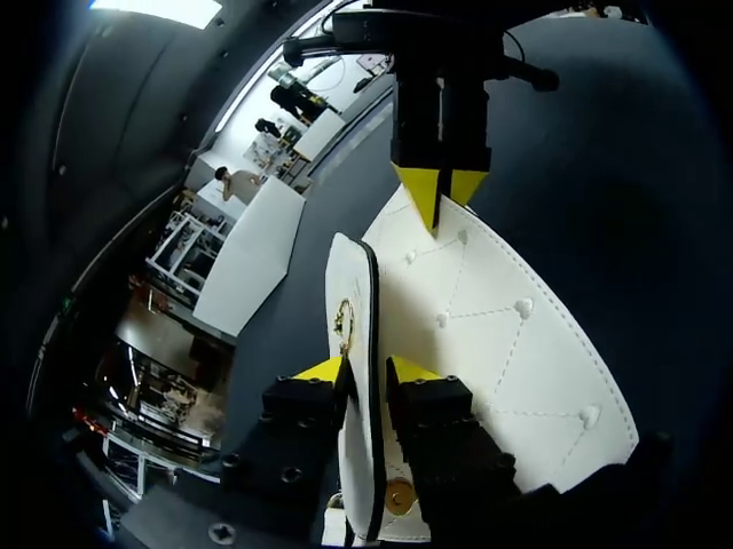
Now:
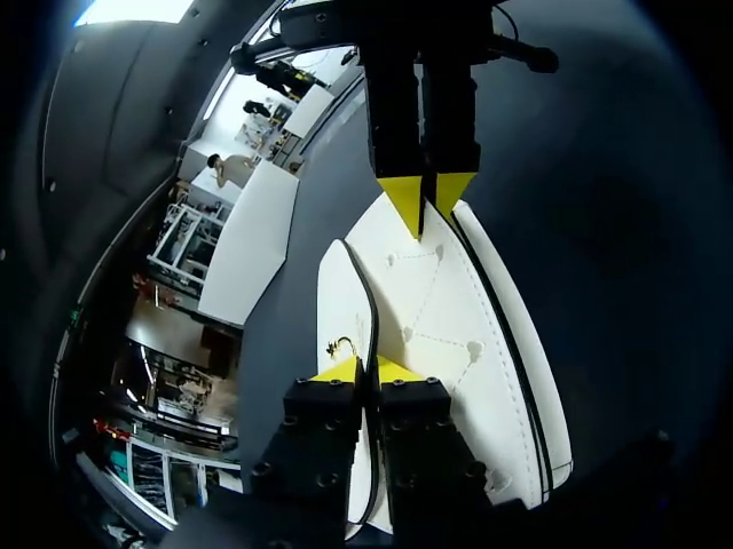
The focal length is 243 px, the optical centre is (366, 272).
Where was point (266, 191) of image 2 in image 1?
[273, 204]
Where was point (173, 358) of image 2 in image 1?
[160, 364]
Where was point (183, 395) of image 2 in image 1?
[166, 402]
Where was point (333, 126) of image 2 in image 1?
[343, 150]
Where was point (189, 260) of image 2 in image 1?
[186, 269]
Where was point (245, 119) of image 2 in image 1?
[256, 137]
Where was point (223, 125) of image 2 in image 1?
[234, 140]
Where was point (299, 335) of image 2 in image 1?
[295, 347]
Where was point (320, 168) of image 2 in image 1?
[327, 189]
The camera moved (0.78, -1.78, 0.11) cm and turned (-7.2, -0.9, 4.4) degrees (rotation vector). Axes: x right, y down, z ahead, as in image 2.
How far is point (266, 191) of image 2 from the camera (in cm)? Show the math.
In image 1: (273, 204)
Lens distortion: too large to triangulate
Depth by eye ≈ 57.8 cm
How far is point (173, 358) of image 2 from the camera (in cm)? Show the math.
In image 1: (160, 364)
Lens distortion: too large to triangulate
Depth by eye ≈ 294.7 cm
